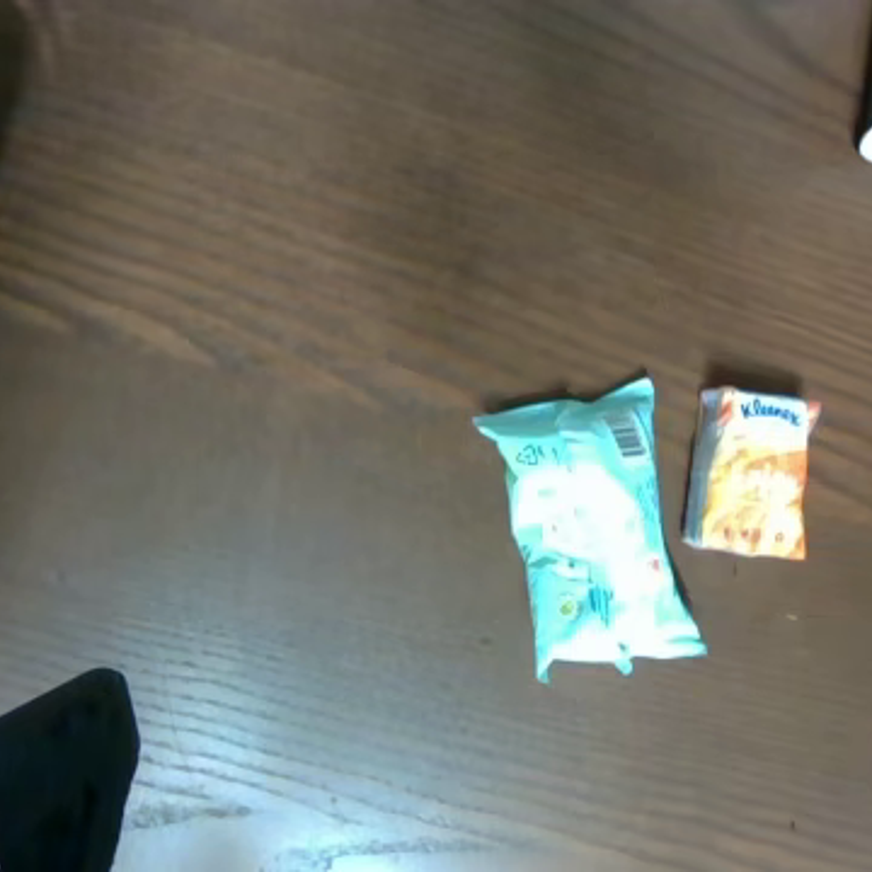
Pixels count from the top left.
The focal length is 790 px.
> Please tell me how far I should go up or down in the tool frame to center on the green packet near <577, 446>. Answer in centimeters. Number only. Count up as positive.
-7.8
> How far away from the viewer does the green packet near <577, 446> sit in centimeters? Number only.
33.5
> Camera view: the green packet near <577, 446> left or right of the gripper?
right
